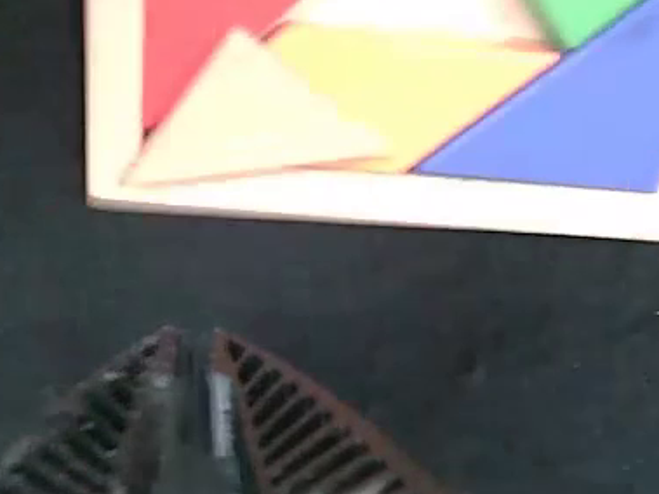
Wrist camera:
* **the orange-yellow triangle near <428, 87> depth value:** 14.9 centimetres
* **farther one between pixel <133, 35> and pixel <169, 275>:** pixel <169, 275>
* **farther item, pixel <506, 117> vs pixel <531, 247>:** pixel <531, 247>
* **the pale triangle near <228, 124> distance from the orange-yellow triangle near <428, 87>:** 3.8 centimetres
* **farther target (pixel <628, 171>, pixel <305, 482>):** pixel <628, 171>
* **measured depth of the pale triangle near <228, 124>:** 14.5 centimetres
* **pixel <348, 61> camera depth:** 14.4 centimetres
